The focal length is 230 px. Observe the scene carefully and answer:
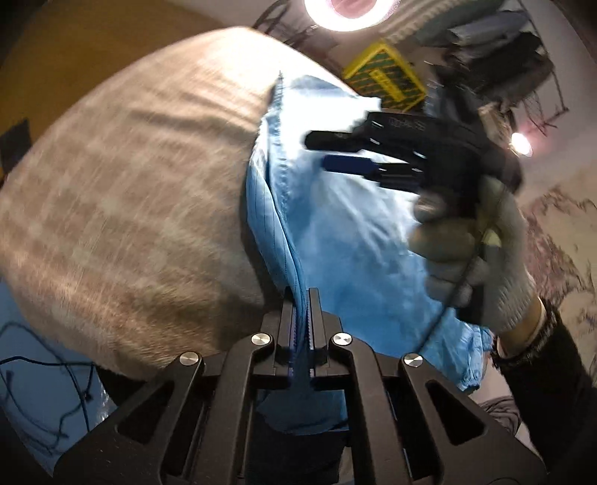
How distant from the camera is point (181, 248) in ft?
0.422

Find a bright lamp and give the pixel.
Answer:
(346, 11)

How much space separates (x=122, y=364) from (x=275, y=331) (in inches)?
3.47

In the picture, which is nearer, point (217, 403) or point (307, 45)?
point (217, 403)

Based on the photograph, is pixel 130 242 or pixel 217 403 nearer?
pixel 217 403

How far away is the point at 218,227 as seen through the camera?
0.149 m

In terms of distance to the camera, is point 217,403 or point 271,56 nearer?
point 217,403

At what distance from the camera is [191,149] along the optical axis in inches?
6.30

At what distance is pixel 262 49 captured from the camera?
1.073 ft

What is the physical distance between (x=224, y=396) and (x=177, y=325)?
0.072m

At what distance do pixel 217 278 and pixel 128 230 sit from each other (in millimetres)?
65

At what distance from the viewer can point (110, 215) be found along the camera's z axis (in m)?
0.106

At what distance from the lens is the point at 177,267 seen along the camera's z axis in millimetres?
122

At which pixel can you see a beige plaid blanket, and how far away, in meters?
(130,194), 0.119 meters

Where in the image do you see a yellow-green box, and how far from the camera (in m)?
(384,78), 0.796 m

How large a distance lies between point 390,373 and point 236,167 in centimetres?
17.7

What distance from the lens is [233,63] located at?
0.255 metres

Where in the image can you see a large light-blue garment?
[335,224]

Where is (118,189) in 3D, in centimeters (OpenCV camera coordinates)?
(-11.8, -3.4, 11.4)

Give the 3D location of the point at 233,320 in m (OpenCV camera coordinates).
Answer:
(-0.040, 0.049, 0.130)

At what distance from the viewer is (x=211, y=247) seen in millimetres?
141
